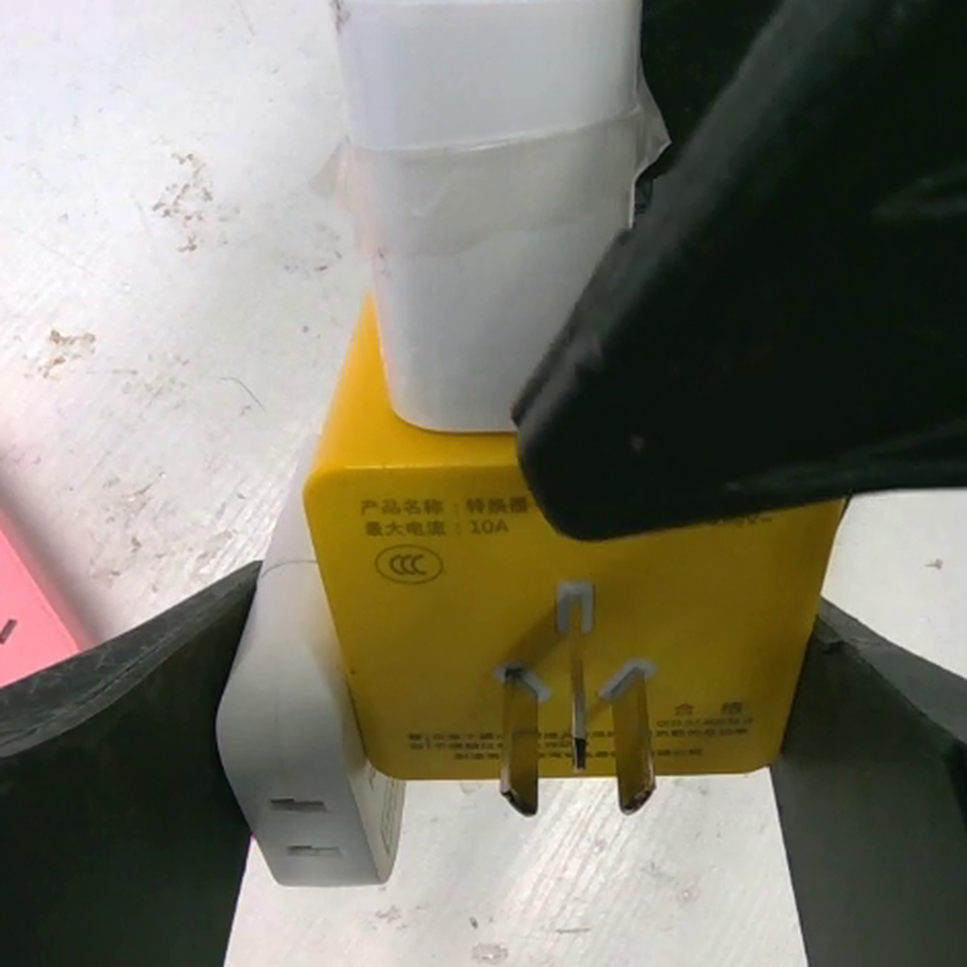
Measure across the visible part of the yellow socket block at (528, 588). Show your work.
Real size ≈ 6.3 cm
Opposite edges: (308, 517), (798, 676)
Apparent size = sqrt((798 - 308)^2 + (676 - 517)^2) = 515 px
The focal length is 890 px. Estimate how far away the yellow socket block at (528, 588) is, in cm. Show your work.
Depth = focal length * real size / apparent size = 890 * 6.3 / 515 = 10.9 cm
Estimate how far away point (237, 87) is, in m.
0.332
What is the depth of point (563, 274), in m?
0.083
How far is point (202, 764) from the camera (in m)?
0.111
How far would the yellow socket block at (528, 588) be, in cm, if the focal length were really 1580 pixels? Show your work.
Depth = focal length * real size / apparent size = 1580 * 6.3 / 515 = 19.3 cm
